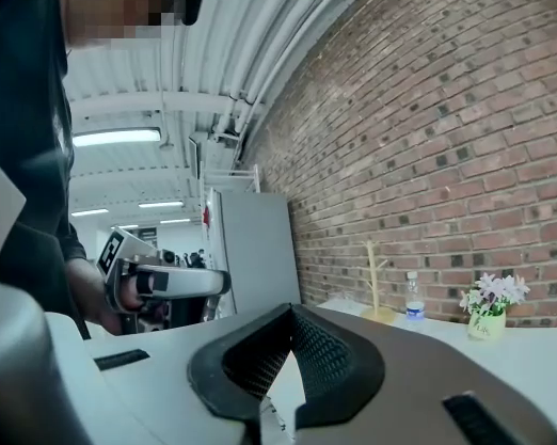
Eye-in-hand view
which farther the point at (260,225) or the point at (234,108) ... the point at (234,108)
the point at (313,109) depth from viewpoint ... 94.5cm
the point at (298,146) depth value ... 113.7cm
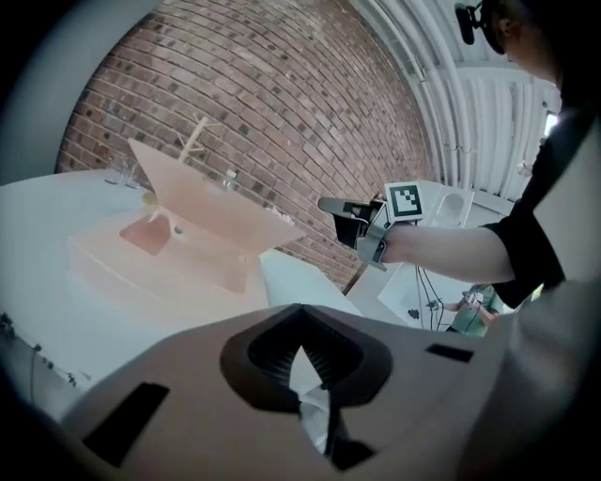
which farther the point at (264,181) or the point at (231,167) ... the point at (264,181)
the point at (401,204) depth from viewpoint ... 20.1cm
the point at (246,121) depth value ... 46.6cm
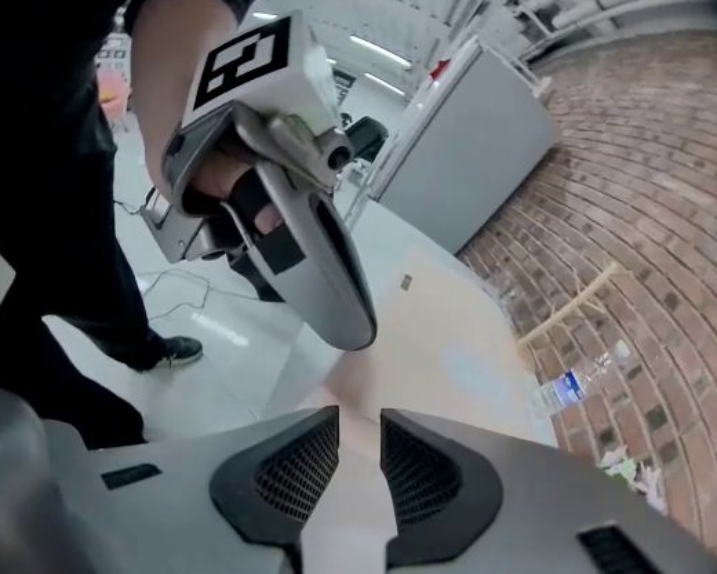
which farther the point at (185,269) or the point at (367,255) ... the point at (185,269)
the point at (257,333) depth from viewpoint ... 96.9cm
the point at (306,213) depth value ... 10.9cm
